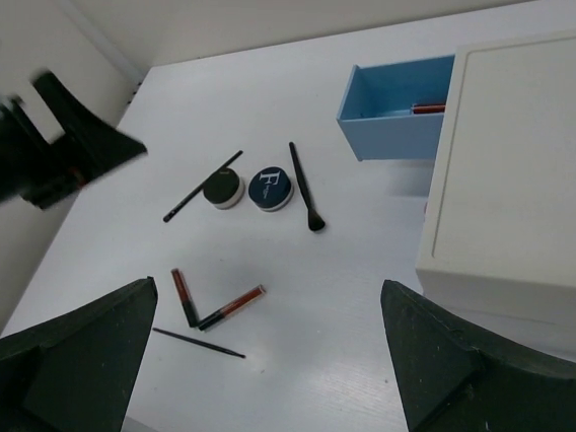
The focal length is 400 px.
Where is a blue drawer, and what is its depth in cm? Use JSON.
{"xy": [379, 125], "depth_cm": 38.6}
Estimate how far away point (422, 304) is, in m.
0.11
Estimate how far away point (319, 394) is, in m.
0.43
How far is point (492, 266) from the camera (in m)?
0.27
